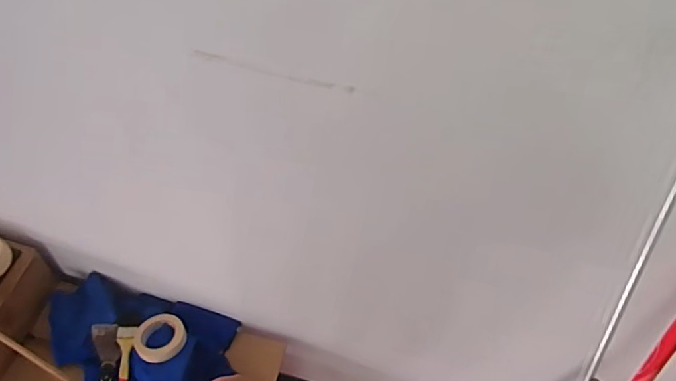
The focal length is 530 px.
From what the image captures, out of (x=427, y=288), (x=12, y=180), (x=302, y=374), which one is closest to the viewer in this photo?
(x=427, y=288)

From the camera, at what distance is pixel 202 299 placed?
1261 millimetres

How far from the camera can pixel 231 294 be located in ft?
4.026

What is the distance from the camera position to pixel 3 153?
119.7 cm

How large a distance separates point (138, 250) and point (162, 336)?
0.213 metres

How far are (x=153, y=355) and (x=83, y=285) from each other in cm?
27.3

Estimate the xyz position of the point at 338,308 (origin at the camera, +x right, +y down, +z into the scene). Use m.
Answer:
(-0.003, 0.258, 1.122)

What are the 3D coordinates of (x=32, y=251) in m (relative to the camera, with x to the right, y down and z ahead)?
(-0.740, 0.147, 1.203)

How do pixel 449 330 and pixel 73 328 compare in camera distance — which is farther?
pixel 73 328

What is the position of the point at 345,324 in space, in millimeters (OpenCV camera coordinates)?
(13, 294, 1135)

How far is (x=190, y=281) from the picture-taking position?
48.73 inches

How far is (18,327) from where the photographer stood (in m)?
1.192

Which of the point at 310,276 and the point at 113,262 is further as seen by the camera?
the point at 113,262

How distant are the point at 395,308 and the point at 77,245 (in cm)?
80.9

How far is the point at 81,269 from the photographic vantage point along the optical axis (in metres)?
1.299

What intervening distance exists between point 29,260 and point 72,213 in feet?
0.491

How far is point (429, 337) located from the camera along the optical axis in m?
1.053

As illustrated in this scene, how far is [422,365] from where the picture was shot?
111.5cm

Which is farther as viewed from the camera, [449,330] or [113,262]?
[113,262]

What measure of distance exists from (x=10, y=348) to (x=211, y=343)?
471 millimetres

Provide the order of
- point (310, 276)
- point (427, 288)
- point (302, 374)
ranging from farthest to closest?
1. point (302, 374)
2. point (310, 276)
3. point (427, 288)

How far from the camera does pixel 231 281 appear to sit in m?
1.200

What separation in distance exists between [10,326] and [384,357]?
2.916 feet
